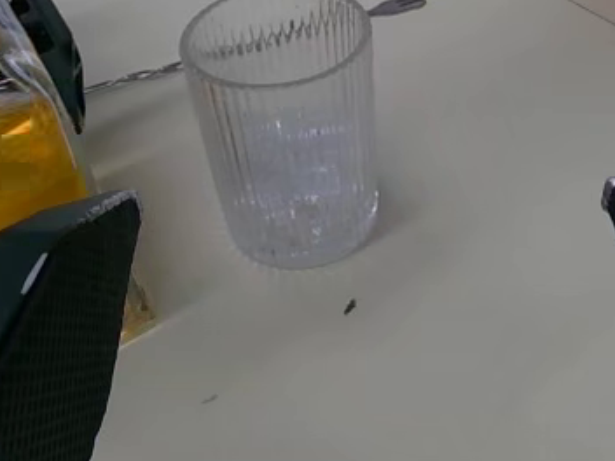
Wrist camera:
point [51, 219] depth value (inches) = 3.3
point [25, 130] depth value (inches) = 7.5
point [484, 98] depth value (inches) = 13.4
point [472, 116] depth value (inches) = 13.0
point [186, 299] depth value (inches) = 10.9
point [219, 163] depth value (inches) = 10.1
